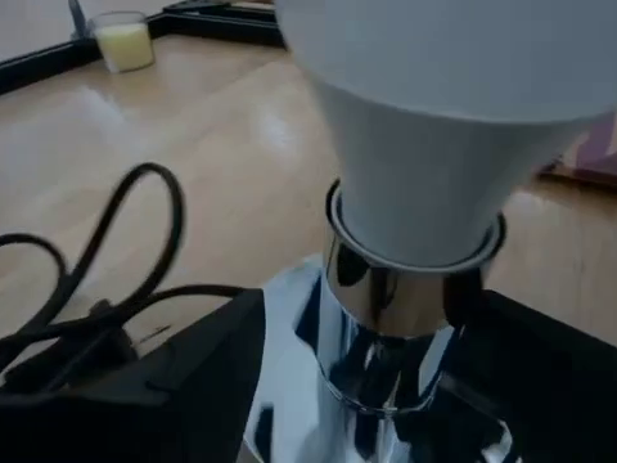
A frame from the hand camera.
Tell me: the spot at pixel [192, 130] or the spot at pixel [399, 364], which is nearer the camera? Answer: the spot at pixel [399, 364]
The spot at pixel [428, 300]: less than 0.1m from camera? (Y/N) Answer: Y
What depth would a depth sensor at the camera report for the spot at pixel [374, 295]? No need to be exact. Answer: about 0.08m
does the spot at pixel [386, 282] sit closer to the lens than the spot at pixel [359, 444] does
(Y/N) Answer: Y
